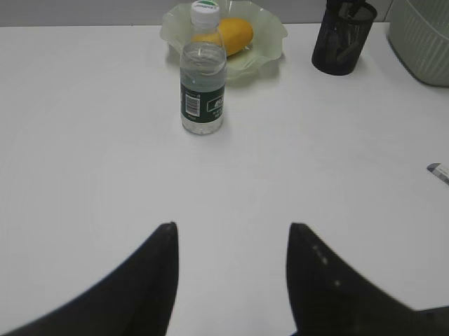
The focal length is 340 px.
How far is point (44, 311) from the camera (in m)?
0.307
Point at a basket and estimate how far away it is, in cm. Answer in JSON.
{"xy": [418, 36], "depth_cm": 56.9}
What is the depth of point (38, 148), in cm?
43.4
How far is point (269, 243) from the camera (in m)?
0.365
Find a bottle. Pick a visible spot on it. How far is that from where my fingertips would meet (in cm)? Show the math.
Where the fingertips would meet: pixel (232, 258), depth ≈ 12.0 cm
Bottle: pixel (203, 55), depth ≈ 38.6 cm
Forward = object depth − fingertip depth = 38.6 − 12.0 = 26.6 cm
Right of the fingertips ≈ -2.6 cm
Down from the fingertips ≈ -14.8 cm
Distance = √(forward² + right² + down²) = √(26.6² + (-2.6)² + (-14.8)²) = 30.6 cm
